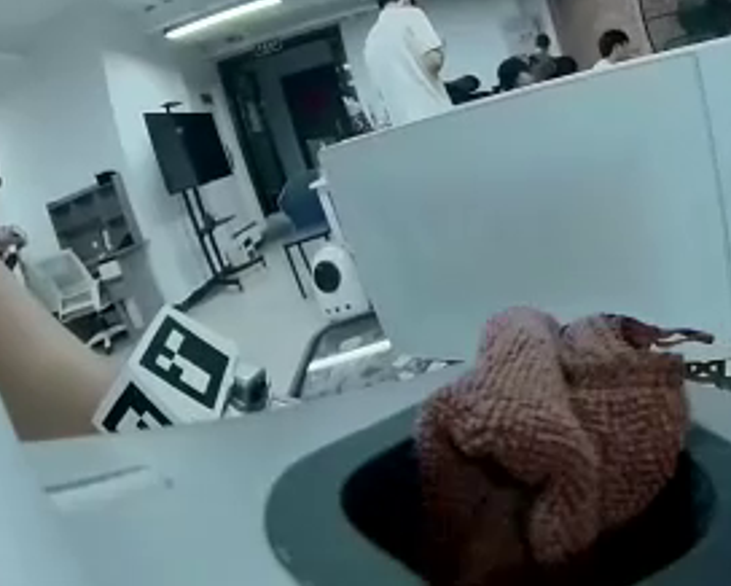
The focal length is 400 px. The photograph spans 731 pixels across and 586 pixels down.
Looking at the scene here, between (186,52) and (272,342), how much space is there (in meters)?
3.95

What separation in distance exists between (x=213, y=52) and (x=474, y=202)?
5833 millimetres

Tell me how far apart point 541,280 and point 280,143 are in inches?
229.55

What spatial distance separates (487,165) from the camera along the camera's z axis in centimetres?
28.9

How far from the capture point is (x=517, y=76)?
210.4 centimetres

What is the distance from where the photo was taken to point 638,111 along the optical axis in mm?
193

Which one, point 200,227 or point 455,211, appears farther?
point 200,227

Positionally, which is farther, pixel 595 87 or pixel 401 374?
pixel 401 374

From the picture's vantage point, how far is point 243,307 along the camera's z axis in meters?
3.69

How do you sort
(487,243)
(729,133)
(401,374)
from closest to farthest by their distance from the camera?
1. (729,133)
2. (487,243)
3. (401,374)

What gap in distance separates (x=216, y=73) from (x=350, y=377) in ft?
19.55

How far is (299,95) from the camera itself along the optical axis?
5.36 m

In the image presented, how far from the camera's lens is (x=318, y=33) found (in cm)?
484.3

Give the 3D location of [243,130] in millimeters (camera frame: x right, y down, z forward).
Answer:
(-1793, -2107, 5646)

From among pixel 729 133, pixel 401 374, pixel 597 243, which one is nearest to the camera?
pixel 729 133

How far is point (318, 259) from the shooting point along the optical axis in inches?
96.76

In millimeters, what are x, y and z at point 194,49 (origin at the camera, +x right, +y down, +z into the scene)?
(-2376, -2804, 4797)

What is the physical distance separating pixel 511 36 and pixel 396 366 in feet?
16.01

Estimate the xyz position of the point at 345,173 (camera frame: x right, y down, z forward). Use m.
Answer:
(-0.023, -0.112, 0.397)

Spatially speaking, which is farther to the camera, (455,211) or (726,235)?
(455,211)

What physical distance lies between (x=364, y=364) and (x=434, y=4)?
4.92 m

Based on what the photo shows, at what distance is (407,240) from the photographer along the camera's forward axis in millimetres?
387

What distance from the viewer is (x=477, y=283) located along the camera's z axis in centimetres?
35.9
